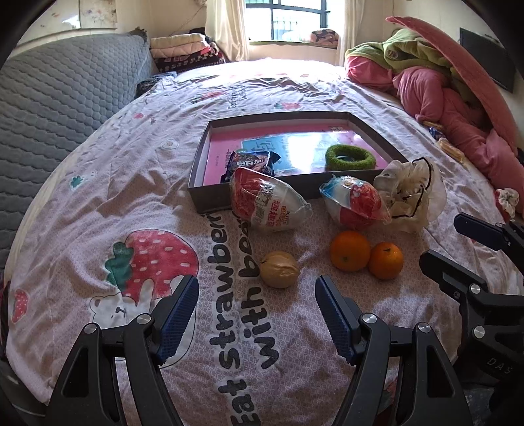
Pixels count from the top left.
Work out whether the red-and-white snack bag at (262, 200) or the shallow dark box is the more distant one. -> I think the shallow dark box.
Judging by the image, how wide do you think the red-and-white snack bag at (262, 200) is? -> Looks like 1.8 in.
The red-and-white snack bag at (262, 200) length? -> It comes to about 3.0 in.
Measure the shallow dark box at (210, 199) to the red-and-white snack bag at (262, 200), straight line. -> They're about 3.1 in apart.
